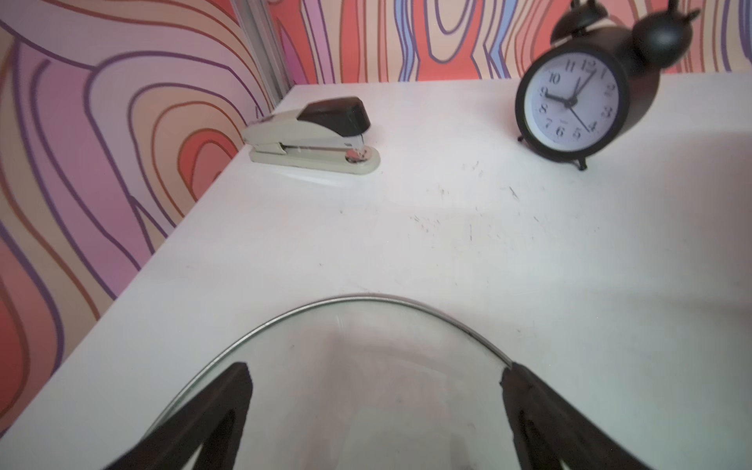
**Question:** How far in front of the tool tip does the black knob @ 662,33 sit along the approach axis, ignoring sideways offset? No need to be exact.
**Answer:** Measured along the approach axis, the fingertips are short of the black knob @ 662,33 by 14 cm.

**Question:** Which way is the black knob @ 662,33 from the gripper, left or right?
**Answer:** Relative to my fingers, the black knob @ 662,33 is on my right.

